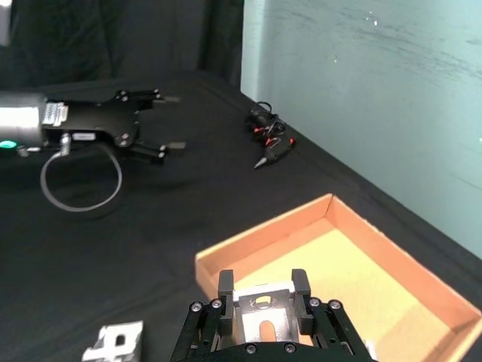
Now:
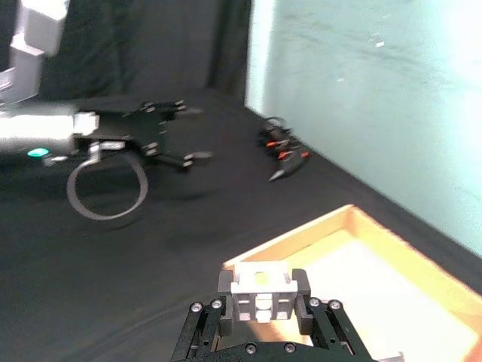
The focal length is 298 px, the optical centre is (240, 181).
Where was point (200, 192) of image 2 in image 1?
[181, 181]
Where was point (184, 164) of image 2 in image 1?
[158, 155]
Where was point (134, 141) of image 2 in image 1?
[106, 132]
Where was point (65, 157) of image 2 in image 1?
[38, 148]
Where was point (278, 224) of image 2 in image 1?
[258, 213]
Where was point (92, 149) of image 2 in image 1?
[63, 141]
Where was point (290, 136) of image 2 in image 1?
[276, 121]
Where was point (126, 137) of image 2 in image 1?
[97, 128]
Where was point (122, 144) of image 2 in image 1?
[93, 135]
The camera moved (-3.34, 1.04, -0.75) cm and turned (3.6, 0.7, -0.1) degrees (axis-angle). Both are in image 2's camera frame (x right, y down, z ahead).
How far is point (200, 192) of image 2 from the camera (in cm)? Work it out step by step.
In image 1: (181, 181)
Lens distortion: small
Corrected for the turn = (181, 181) rotated by (-3.6, -0.7, 0.1) degrees = (177, 200)
Disparity in x = 177 - 200 = -23 px
Pixels from centre = 177 - 240 = -63 px
Depth = (focal length * move right - pixels from centre * move ahead) / disparity = (298 * (-3.34) - (-63) * (-0.75)) / (-23) = (-995.32 - 47.25) / (-23) = -1042.57 / (-23) = 45.3 cm
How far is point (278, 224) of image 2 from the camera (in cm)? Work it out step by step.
In image 1: (258, 213)
Lens distortion: small
Corrected for the turn = (258, 213) rotated by (-3.6, -0.7, 0.1) degrees = (254, 232)
Disparity in x = 254 - 278 = -24 px
Pixels from centre = 254 - 240 = 14 px
Depth = (focal length * move right - pixels from centre * move ahead) / disparity = (298 * (-3.34) - 14 * (-0.75)) / (-24) = (-995.32 - (-10.5)) / (-24) = -984.82 / (-24) = 41.0 cm
